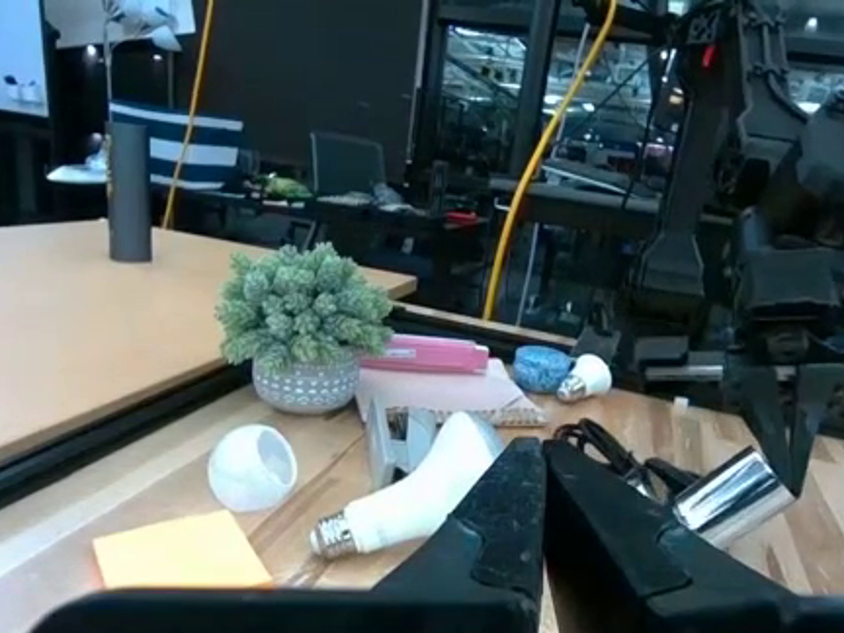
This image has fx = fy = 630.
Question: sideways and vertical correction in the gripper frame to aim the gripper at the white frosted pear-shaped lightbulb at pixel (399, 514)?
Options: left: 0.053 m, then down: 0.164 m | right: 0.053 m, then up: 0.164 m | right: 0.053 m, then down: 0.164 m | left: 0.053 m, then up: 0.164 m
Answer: left: 0.053 m, then down: 0.164 m

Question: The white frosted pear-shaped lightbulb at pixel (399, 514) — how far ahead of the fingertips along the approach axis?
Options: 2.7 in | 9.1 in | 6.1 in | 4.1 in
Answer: 9.1 in

